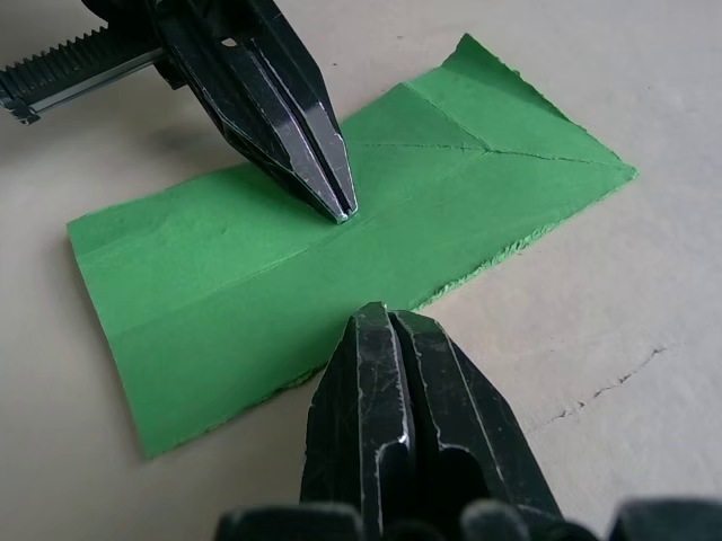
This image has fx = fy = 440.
The real-world distance between pixel (669, 324) and pixel (531, 374) is approximately 4 cm.
As the crow flies, pixel (703, 478) to pixel (719, 147) is 10 cm.
The estimated distance from pixel (524, 156) to pixel (139, 244) is 12 cm.
In camera coordinates, pixel (703, 478) has a depth of 9 cm.
Weighing pixel (370, 136) against pixel (531, 374) for camera distance, the nearer is pixel (531, 374).
From the lens, pixel (719, 147) is about 13 cm away.
